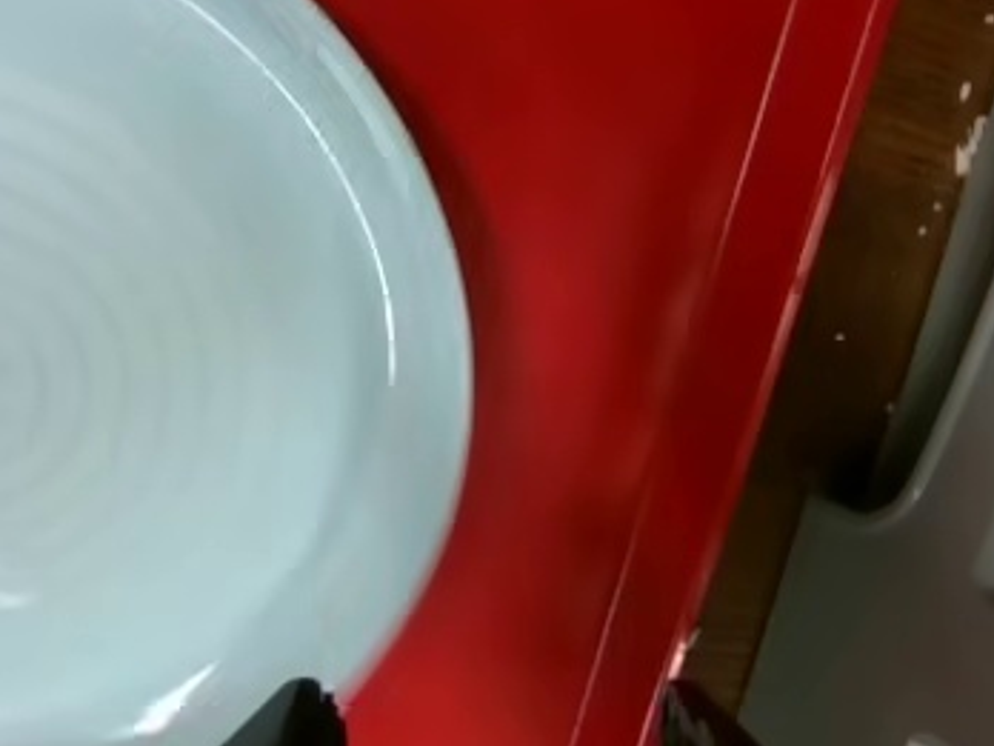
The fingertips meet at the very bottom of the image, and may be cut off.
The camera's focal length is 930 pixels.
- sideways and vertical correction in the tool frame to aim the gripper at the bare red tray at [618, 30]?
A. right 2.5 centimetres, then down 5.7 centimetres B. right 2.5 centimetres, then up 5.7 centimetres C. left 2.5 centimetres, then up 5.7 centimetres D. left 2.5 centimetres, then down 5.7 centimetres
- B
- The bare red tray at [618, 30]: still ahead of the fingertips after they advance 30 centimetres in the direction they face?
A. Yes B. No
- B
